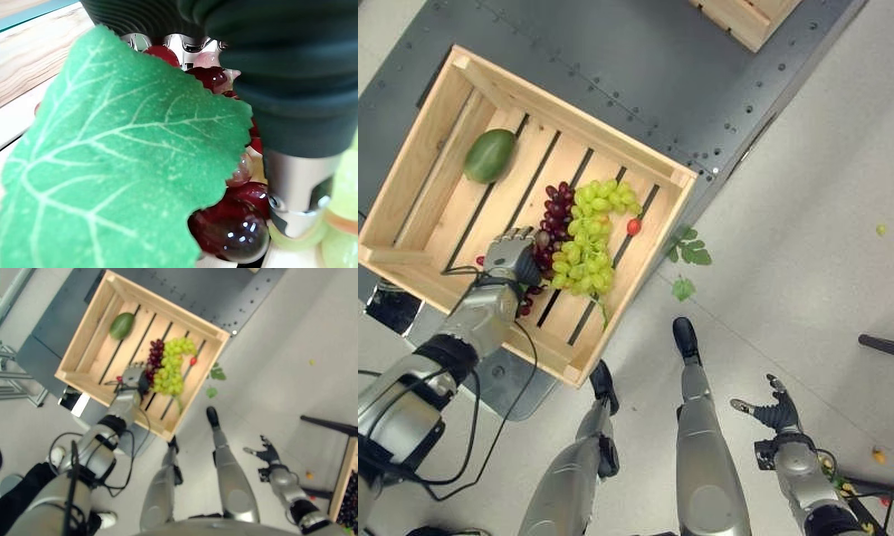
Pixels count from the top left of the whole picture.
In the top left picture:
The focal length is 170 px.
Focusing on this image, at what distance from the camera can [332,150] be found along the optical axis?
0.199ft

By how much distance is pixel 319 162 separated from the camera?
0.06 metres

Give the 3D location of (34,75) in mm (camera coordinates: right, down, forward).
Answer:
(-180, -84, 213)

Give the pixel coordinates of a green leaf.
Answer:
(112, 162)

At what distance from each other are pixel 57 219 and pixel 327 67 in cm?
8.0

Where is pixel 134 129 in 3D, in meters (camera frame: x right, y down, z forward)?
(-0.017, -0.005, 0.061)

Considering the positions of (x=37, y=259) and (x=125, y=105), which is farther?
(x=125, y=105)

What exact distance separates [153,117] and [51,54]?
0.24 metres

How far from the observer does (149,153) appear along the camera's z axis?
2.39 inches

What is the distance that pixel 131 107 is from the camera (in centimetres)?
6.3

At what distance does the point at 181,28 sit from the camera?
8.1 centimetres

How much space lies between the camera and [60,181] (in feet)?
0.16

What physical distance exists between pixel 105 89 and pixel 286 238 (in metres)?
0.12

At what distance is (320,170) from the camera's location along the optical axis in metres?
0.07

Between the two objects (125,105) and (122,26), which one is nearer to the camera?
(125,105)

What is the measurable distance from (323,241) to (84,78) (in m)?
0.14

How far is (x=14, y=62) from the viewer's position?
0.640ft

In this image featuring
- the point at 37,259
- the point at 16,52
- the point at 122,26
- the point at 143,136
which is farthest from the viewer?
the point at 16,52
